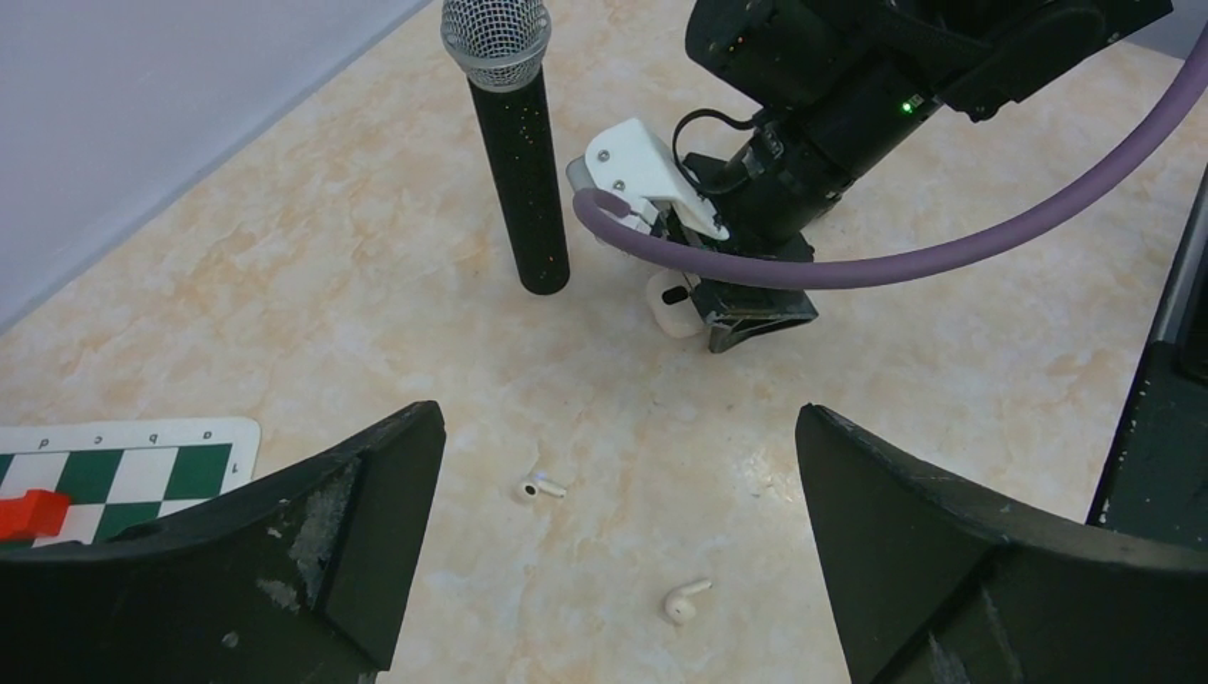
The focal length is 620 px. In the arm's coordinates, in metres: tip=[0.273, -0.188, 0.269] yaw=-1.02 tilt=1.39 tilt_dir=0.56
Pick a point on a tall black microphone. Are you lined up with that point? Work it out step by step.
Tall black microphone: pixel (492, 29)
Going straight down, the gripper lands at: (638, 586)
Error right in the image ~ -0.056 m
Error up in the image ~ 0.202 m
Image right, in the arm's axes = (cos(yaw), sin(yaw)) = (cos(-1.02), sin(-1.02)) = (0.523, -0.852)
Image up, in the arm's axes = (-sin(yaw), cos(yaw)) = (0.852, 0.523)
Move = error right * image right + error up * image up = -0.056 * (0.523, -0.852) + 0.202 * (0.852, 0.523) = (0.143, 0.153) m
Target = tip + move = (0.273, -0.188) + (0.143, 0.153) = (0.416, -0.035) m
Length of the move = sqrt(0.143**2 + 0.153**2) = 0.209 m
Lined up (within 0.02 m)? 0.209 >= 0.02, so no
